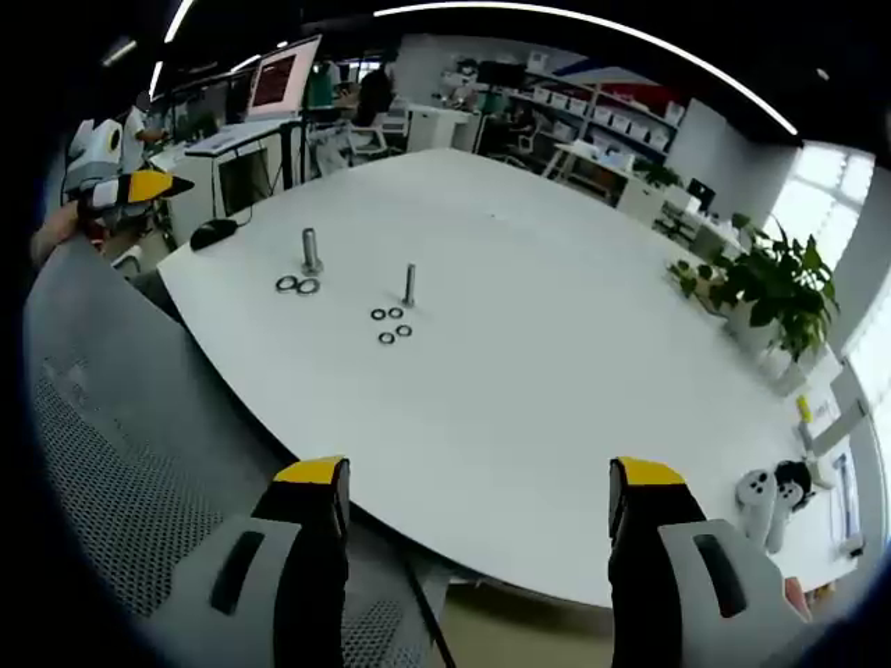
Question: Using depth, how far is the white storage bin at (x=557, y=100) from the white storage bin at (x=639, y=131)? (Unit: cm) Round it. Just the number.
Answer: 160

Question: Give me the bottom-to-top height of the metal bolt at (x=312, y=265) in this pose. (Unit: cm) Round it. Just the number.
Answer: 6

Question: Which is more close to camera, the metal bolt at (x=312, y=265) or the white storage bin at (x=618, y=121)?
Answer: metal bolt

